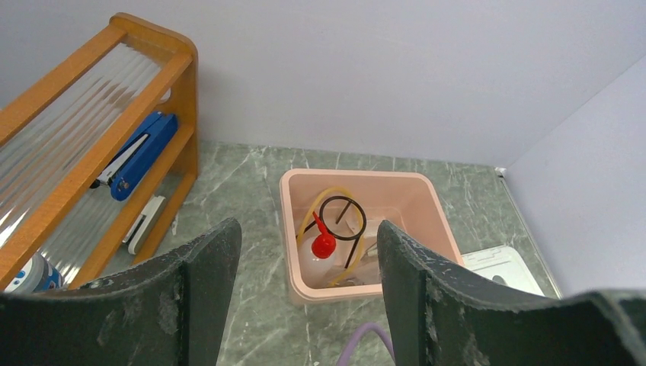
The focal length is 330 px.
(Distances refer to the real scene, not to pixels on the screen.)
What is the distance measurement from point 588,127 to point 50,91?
0.994m

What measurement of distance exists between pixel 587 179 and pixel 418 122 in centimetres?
41.4

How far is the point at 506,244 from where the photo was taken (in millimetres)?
790

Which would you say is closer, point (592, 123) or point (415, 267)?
point (415, 267)

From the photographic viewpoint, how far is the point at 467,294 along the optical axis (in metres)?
0.067

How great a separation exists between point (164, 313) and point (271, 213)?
58.6 centimetres

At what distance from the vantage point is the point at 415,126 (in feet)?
2.505

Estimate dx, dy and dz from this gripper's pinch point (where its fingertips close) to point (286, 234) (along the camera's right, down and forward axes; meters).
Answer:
(-0.046, 0.055, 0.334)

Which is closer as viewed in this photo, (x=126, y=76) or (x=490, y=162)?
(x=126, y=76)

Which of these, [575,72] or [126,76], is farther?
[575,72]

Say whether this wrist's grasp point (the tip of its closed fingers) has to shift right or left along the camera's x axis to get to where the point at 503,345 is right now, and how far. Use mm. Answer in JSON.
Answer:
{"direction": "right", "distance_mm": 35}

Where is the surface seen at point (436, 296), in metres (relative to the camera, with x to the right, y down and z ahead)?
(0.025, 0.025, 0.072)

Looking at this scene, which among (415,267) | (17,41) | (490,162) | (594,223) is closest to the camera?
(415,267)

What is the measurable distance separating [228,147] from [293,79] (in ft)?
0.712

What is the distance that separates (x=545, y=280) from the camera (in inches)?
29.96

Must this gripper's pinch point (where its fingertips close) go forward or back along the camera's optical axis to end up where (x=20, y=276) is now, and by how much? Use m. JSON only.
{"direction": "forward", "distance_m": 0.144}

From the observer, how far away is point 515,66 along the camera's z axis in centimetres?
65.1

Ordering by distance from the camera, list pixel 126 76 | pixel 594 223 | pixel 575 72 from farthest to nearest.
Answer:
pixel 594 223 > pixel 575 72 > pixel 126 76

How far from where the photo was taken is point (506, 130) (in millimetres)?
819

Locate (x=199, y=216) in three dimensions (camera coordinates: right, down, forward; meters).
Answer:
(-0.228, 0.058, 0.611)

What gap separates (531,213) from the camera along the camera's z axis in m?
0.887

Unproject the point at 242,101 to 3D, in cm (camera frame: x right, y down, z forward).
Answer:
(-15.6, -16.4, 64.3)

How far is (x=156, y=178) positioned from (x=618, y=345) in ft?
1.637

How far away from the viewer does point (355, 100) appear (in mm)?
676

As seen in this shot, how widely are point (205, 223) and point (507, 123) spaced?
0.730 m

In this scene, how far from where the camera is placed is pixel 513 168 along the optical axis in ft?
3.116

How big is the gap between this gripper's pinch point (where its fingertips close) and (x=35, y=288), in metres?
0.317
